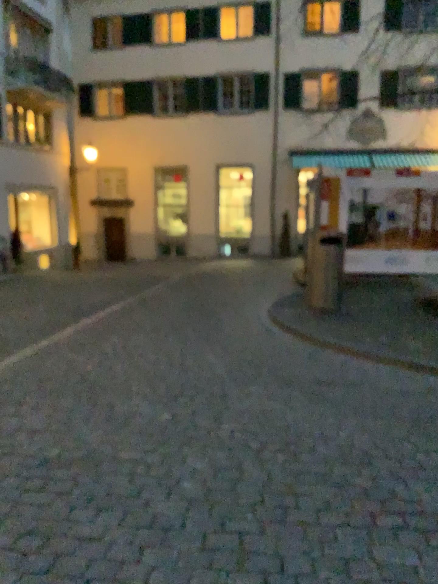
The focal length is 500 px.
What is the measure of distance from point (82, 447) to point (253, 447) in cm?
106

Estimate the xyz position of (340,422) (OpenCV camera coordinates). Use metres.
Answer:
(0.85, 0.96, 3.47)

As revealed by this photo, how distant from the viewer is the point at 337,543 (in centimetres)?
217

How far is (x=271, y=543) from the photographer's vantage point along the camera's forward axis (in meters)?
2.16

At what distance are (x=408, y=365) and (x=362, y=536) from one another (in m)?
2.75

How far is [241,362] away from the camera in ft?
15.8

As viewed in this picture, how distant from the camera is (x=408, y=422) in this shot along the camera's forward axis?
11.4 ft

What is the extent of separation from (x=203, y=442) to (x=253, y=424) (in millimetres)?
447

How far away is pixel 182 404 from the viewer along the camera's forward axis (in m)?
3.81

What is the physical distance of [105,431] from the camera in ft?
10.8

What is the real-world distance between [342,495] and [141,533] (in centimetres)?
103

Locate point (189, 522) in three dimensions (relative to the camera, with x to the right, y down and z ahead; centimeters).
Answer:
(-13, 110, 231)

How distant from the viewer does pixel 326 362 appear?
15.8ft

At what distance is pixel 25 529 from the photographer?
227 centimetres

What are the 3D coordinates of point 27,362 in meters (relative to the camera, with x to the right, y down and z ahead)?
(-1.89, 0.77, 4.92)

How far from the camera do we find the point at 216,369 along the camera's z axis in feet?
15.2

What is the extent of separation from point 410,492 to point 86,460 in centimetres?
180
